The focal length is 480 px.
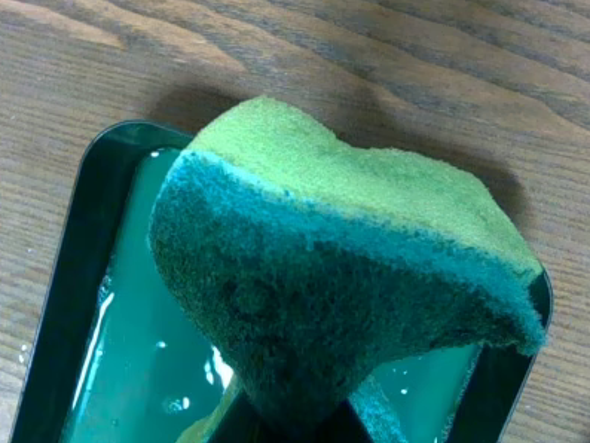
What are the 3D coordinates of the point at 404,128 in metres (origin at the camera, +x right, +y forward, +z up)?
(0.049, 0.218, 0.042)

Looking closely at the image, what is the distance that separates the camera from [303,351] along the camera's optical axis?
7.1 centimetres

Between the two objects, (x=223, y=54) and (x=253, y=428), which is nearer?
(x=253, y=428)

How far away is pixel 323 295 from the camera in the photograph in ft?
0.22

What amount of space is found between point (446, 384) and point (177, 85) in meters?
0.19

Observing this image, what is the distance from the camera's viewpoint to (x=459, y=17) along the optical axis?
212 mm

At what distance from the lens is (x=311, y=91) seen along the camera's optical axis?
0.22 m

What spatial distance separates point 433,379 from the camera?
0.22m

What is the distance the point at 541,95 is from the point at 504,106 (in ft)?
0.05

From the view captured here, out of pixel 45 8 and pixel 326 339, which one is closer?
pixel 326 339

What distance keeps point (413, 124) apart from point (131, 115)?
0.432ft

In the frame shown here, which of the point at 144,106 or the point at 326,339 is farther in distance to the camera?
the point at 144,106

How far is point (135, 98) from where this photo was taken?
0.750 feet

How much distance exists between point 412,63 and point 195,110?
101mm

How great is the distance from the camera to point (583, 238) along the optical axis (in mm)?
214

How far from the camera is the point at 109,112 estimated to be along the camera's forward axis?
0.23 metres

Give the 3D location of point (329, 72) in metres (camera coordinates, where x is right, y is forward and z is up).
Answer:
(0.015, 0.219, 0.067)

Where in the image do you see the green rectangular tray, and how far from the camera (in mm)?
(94, 335), 233 mm

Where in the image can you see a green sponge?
[330,275]
